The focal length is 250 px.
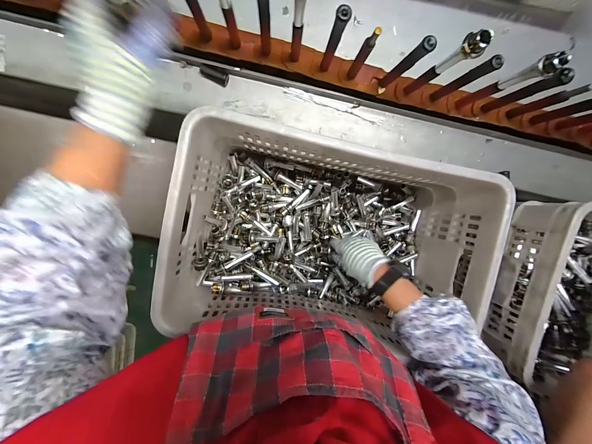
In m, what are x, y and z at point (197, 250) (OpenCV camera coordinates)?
(-0.193, 0.056, 0.494)

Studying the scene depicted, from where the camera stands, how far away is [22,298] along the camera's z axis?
0.218m

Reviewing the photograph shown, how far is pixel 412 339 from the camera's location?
38.1 cm

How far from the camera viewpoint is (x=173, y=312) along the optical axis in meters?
0.421

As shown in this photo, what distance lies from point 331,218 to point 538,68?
0.410 meters

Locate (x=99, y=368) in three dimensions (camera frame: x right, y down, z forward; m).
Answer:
(-0.184, 0.138, 0.236)

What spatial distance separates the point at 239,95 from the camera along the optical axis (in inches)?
18.17

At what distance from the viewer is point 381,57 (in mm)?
476

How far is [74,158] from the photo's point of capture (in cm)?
23.2

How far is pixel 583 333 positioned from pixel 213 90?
2.756ft

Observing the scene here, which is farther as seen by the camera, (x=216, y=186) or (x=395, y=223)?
(x=395, y=223)

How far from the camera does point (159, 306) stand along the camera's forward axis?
1.252ft

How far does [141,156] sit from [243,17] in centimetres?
40.5

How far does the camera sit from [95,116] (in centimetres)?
24.2

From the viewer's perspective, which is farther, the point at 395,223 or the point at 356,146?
the point at 395,223

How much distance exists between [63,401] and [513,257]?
71.6 centimetres

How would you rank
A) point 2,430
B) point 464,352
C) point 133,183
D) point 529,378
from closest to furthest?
1. point 2,430
2. point 464,352
3. point 529,378
4. point 133,183

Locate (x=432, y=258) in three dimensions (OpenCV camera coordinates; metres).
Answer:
(0.305, 0.081, 0.561)

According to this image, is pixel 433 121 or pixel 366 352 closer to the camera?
pixel 366 352

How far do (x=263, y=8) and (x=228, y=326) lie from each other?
16.25 inches

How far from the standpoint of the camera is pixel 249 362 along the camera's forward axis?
25.6 cm

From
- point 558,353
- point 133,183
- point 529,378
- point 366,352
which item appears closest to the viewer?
point 366,352

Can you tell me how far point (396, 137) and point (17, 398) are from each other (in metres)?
0.579
